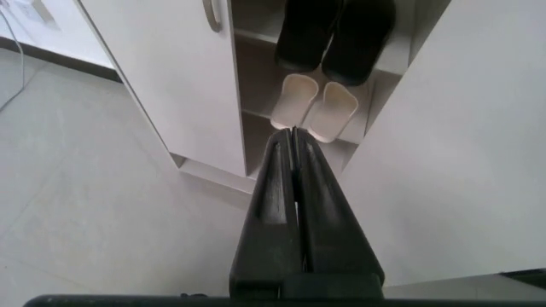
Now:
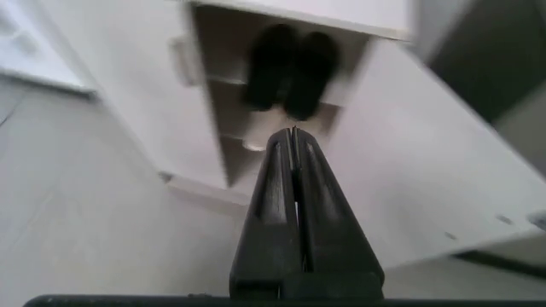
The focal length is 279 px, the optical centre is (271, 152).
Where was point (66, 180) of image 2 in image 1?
[76, 161]
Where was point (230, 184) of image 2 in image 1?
[248, 172]
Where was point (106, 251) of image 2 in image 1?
[111, 238]
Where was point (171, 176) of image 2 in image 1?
[185, 160]
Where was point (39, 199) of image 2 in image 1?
[46, 180]
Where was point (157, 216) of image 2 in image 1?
[168, 203]
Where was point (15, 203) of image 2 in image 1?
[22, 182]
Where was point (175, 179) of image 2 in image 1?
[189, 163]
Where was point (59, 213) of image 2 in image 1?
[65, 195]
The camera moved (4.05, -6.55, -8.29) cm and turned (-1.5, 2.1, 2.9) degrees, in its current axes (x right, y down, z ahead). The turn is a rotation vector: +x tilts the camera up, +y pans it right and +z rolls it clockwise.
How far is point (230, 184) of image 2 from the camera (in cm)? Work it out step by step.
In image 1: (248, 172)
Lens distortion: small
Without the rotation = (248, 172) rotated by (1.5, -2.1, -2.9) degrees = (239, 166)
Shift in y = 166 - 184 = -18 px
Pixels from centre = 166 - 152 = 14 px
Depth = (focal length × move down - pixels from centre × move ahead) / shift = (279 × (-6.55) - 14 × (-8.29)) / (-18) = (-1827.45 - (-116.06)) / (-18) = -1711.39 / (-18) = 95.1 cm
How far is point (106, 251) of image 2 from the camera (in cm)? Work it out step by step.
In image 1: (111, 238)
Lens distortion: small
Without the rotation = (111, 238) rotated by (1.5, -2.1, -2.9) degrees = (103, 240)
Shift in y = 240 - 251 = -11 px
Pixels from centre = 240 - 152 = 88 px
Depth = (focal length × move down - pixels from centre × move ahead) / shift = (279 × (-6.55) - 88 × (-8.29)) / (-11) = (-1827.45 - (-729.52)) / (-11) = -1097.93 / (-11) = 99.8 cm
